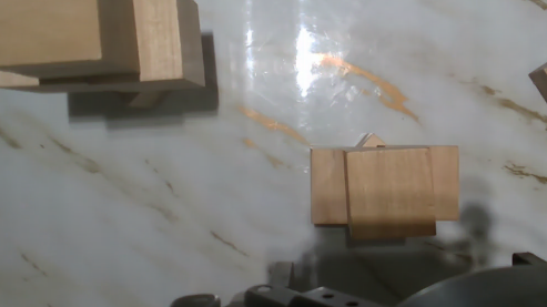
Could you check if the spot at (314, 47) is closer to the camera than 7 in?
No.
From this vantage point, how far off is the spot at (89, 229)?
Around 17.5 in.
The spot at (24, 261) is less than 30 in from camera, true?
Yes.
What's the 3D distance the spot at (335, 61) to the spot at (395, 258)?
Around 6.9 in.
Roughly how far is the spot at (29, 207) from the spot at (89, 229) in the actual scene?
Around 2.1 in.
